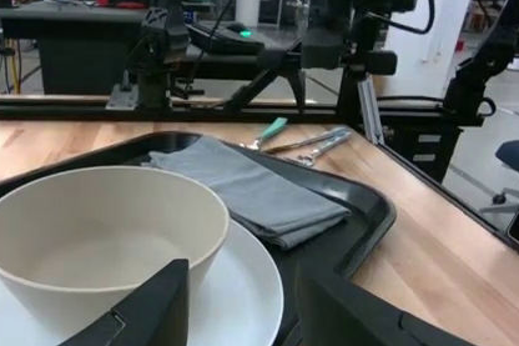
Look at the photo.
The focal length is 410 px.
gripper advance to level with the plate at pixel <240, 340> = 12.5 centimetres
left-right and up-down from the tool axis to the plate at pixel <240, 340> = right by 1.2 centimetres, down by 12.0 centimetres
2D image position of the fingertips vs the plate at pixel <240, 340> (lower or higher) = higher
